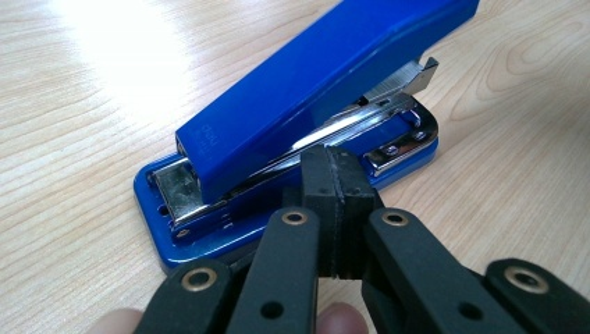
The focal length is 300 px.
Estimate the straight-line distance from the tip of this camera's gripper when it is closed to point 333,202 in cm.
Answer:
4.2

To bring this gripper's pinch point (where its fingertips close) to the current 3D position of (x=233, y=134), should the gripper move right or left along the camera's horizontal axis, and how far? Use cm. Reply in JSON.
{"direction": "left", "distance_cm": 3.0}

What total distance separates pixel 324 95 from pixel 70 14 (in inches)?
7.91

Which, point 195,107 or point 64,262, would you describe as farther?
point 195,107

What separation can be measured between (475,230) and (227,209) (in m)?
0.103

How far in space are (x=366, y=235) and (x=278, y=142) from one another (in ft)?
0.146

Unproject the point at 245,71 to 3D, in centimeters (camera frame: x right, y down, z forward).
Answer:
(-2.9, -5.6, 17.6)

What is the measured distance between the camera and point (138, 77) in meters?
0.165

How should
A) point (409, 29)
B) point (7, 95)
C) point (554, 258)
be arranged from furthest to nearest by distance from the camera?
point (7, 95) > point (554, 258) > point (409, 29)

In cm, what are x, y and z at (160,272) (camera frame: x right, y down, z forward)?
(-4.8, 3.7, 10.6)

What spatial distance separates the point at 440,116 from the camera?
0.168 meters

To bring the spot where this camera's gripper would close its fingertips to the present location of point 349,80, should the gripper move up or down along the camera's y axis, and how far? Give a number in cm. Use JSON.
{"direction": "up", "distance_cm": 2.9}

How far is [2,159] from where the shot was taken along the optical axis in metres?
0.127

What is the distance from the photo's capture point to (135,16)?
0.201 metres

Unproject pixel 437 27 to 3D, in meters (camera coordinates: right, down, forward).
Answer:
(0.046, -0.046, 0.098)

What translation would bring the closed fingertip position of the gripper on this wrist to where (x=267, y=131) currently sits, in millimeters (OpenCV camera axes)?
(-18, -13, -18)

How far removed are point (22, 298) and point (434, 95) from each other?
0.683 ft

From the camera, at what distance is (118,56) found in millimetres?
174

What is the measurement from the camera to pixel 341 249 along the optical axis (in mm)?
74

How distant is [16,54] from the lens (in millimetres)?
167

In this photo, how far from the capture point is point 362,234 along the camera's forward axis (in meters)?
0.073

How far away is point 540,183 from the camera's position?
146 mm

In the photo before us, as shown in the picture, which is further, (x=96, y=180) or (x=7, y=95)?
(x=7, y=95)

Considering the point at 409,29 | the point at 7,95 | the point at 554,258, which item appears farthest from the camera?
the point at 7,95

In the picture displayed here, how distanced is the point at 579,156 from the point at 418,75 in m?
0.109

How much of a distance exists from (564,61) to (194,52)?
0.254m
